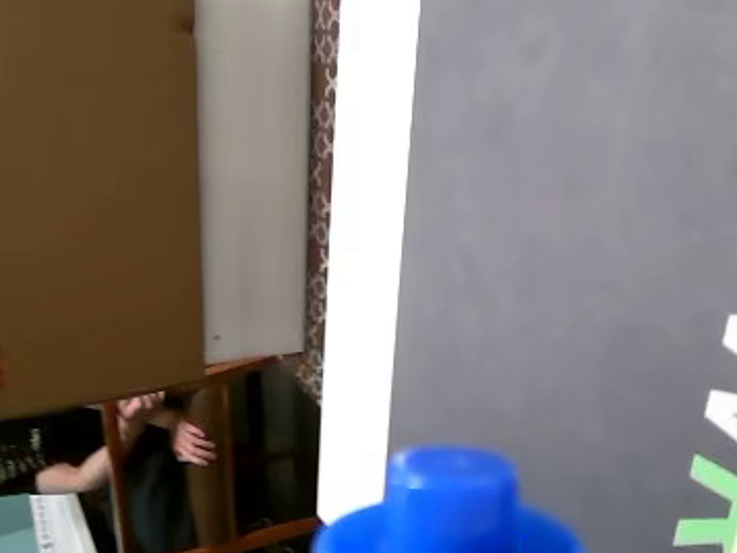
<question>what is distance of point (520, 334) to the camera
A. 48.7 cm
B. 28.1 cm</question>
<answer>B. 28.1 cm</answer>
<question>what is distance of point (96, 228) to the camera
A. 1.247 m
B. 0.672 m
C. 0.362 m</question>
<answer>B. 0.672 m</answer>
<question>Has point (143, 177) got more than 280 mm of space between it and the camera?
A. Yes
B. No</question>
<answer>A. Yes</answer>
